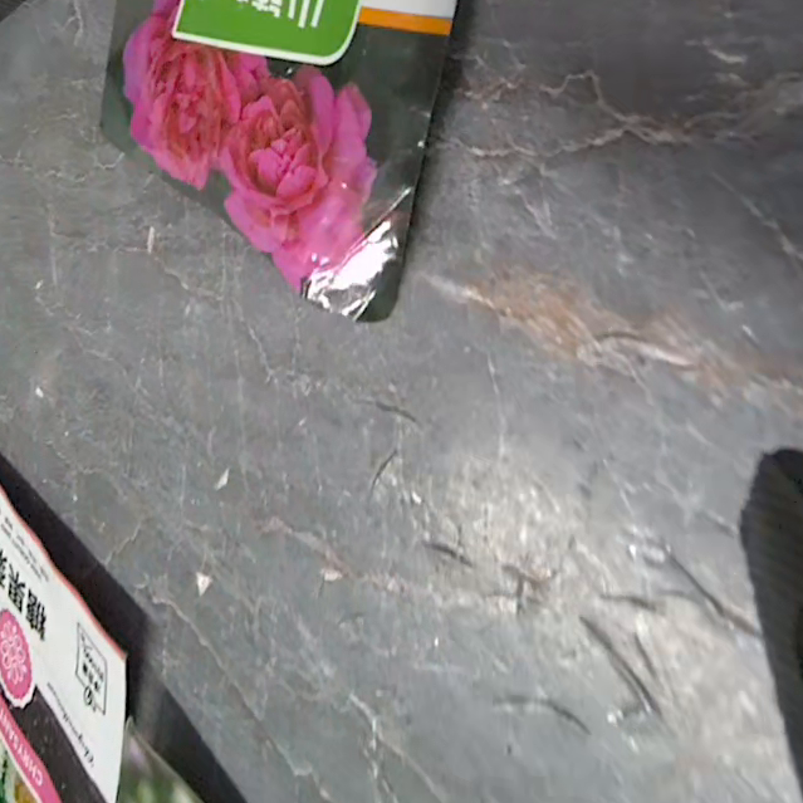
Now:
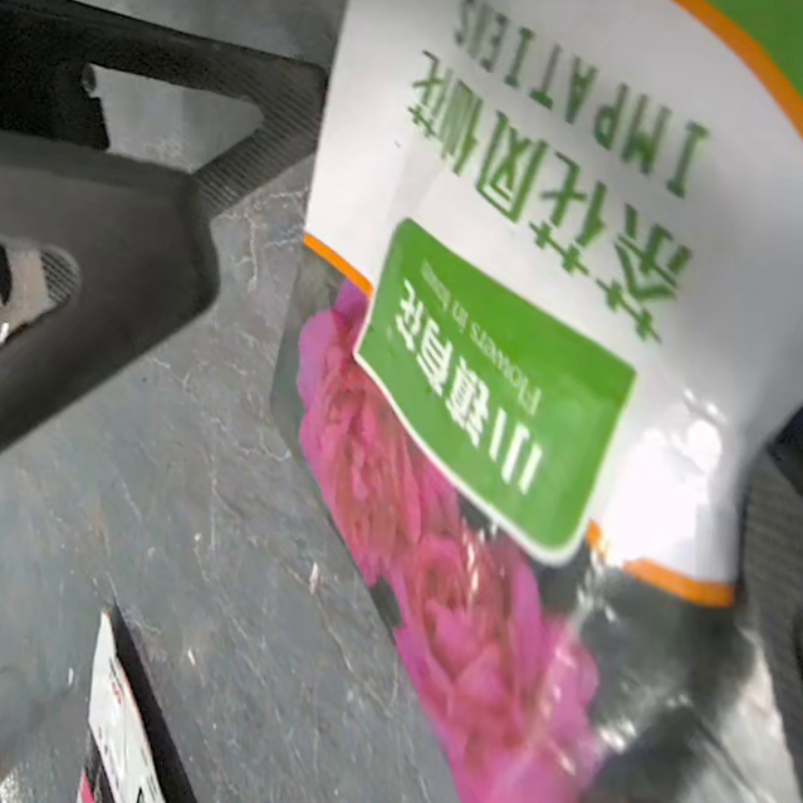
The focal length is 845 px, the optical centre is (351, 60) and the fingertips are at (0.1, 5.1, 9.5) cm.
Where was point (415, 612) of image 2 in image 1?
[240, 170]
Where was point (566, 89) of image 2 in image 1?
out of view
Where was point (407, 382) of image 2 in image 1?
[220, 13]
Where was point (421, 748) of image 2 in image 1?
[248, 296]
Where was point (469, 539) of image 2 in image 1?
[278, 85]
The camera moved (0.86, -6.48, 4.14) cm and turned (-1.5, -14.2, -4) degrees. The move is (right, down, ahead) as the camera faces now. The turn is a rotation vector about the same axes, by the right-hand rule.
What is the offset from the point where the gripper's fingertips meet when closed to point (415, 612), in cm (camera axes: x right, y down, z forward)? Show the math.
Match in image 1: (240, 170)
Lens distortion: small
Without the rotation = (240, 170) rotated by (1.5, 14.2, 4) degrees = (444, 147)
Disparity in y = 147 - 612 = -465 px
Pixels from centre = 147 - 60 = 87 px
Depth = (focal length × move down - pixels from centre × move ahead) / disparity = (845 × (-6.48) - 87 × 4.14) / (-465) = (-5475.6 - 360.18) / (-465) = -5835.78 / (-465) = 12.6 cm
Right of the camera ≈ 1.0 cm
Down from the camera ≈ 7.7 cm
Offset = (right, down, depth) - fingertips = (1.0, 7.7, 12.6) - (0.1, 5.1, 9.5) = (0.9, 2.6, 3.1) cm
If I closed now, would that point be between the fingertips? no
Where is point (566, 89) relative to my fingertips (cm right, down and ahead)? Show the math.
Match in image 1: out of view, so can't triangulate
Estimated depth ≈ 11.9 cm
Right of the camera = (x - centre x) × depth / focal length = (566 - 351) × 11.9 / 845 = 3.0 cm
Down from the camera = (y - centre y) × depth / focal length = (89 - 60) × 11.9 / 845 = 0.4 cm
Offset = (right, down, depth) - fingertips = (3.0, 0.4, 11.9) - (0.1, 5.1, 9.5) = (2.9, -4.7, 2.4) cm
If I closed now, would that point be between the fingertips? no
